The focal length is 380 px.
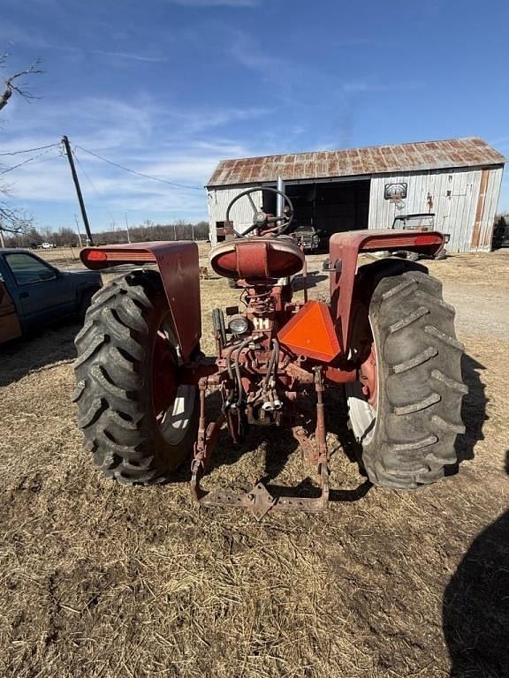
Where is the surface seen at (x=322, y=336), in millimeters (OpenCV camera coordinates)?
(395, -13, 2172)

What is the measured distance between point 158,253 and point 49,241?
45064 millimetres

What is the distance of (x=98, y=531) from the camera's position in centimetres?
207

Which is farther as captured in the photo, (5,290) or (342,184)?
(342,184)

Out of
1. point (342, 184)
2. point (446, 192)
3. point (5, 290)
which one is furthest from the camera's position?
point (342, 184)

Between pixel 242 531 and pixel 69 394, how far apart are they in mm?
2699

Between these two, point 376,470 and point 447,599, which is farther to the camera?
point 376,470

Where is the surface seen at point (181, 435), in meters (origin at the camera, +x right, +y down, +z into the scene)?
(-0.49, 0.66, 2.55)

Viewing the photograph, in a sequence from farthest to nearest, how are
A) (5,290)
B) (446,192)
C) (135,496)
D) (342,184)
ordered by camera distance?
(342,184)
(446,192)
(5,290)
(135,496)

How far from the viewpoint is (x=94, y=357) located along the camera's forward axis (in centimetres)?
190

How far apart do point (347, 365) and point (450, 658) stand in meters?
1.43

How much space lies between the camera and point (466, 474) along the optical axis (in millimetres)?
2381

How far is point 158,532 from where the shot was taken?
2031mm

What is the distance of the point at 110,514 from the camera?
220cm

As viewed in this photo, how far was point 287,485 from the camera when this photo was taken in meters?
2.33

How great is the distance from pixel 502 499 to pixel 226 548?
5.23ft

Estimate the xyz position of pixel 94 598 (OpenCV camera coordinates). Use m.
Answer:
(-0.72, 1.17, 1.69)

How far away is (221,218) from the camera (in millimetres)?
18047

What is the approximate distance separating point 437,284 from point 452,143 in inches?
764

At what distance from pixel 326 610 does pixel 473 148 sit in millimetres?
19988

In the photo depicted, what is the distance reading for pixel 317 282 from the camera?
10.7 meters

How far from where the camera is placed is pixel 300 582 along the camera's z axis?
1.71 m

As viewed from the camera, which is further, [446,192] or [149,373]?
[446,192]
